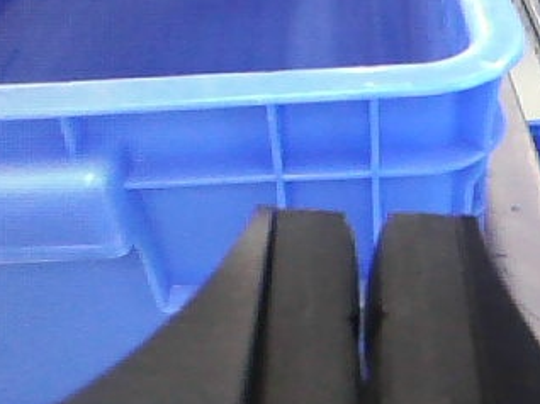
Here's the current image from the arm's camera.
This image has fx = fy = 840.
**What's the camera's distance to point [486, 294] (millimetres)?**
approx. 98 mm

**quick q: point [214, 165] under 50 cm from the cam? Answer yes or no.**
yes

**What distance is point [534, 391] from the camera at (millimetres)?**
approx. 84 mm

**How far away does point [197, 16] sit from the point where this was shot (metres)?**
approx. 0.588 m

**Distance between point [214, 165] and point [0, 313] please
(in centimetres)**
approx. 8.2 cm

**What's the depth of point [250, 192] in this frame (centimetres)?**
approx. 22.8 cm

